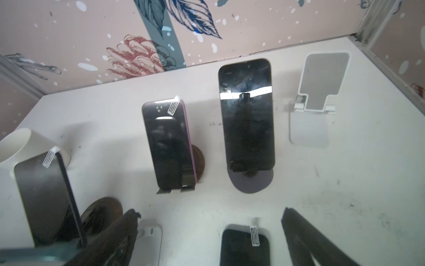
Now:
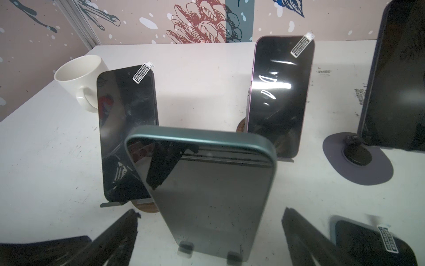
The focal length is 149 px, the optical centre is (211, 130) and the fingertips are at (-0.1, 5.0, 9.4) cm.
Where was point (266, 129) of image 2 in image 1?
[168, 174]
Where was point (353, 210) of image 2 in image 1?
[241, 216]
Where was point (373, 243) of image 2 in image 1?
[245, 242]
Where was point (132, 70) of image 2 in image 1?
[41, 157]
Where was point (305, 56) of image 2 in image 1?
[178, 113]
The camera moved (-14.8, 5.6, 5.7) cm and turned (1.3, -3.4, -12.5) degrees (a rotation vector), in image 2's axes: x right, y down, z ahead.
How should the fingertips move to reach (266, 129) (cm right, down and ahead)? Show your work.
Match in image 1: (168, 174)
Lens distortion: small
Without the rotation = (168, 174) rotated by (-1.3, 3.4, 12.5) degrees = (168, 168)
Disparity in x = 168 - 266 = -98 px
Pixels from centre = 168 - 211 = -43 px
Depth = (focal length * move right - pixels from centre * move ahead) / disparity = (149 * (-14.8) - (-43) * 5.7) / (-98) = (-2205.2 - (-245.1)) / (-98) = -1960.1 / (-98) = 20.0 cm
Right of the camera = (x - centre x) * depth / focal length = (266 - 211) * 20.0 / 149 = 7.4 cm
Down from the camera = (y - centre y) * depth / focal length = (129 - 130) * 20.0 / 149 = -0.1 cm
Offset = (right, down, depth) - fingertips = (7.4, -0.1, 20.0) - (-0.1, 5.0, 9.4) = (7.5, -5.1, 10.6) cm
Would closing now pinch that exact spot? no
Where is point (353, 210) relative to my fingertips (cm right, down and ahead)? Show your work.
Match in image 1: (241, 216)
Lens distortion: small
Without the rotation = (241, 216) rotated by (-1.3, 3.4, 12.5) degrees = (230, 227)
Disparity in x = 230 - 353 = -123 px
Pixels from centre = 230 - 211 = 19 px
Depth = (focal length * move right - pixels from centre * move ahead) / disparity = (149 * (-14.8) - 19 * 5.7) / (-123) = (-2205.2 - 108.3) / (-123) = -2313.5 / (-123) = 18.8 cm
Right of the camera ~ 17.9 cm
Down from the camera ~ 9.4 cm
Offset = (right, down, depth) - fingertips = (17.9, 9.4, 18.8) - (-0.1, 5.0, 9.4) = (18.0, 4.4, 9.4) cm
Would closing now pinch that exact spot? no
